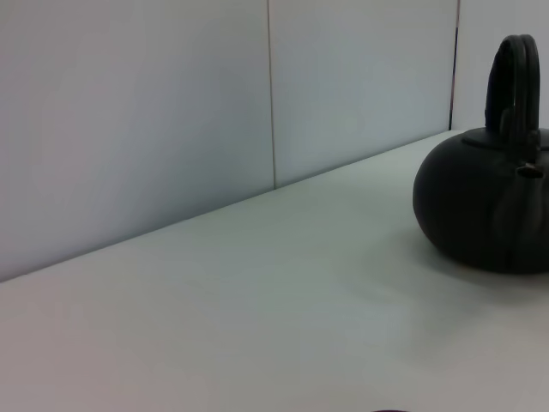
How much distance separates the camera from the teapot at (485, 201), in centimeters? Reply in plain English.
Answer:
Looks like 33.3 centimetres.
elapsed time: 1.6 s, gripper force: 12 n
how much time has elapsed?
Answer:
1.6 s
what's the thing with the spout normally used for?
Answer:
it's used for brewing and pouring tea.
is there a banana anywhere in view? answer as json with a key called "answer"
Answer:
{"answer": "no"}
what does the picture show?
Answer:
a black teapot with a tall handle sits on a white surface in front of a pale panelled wall.
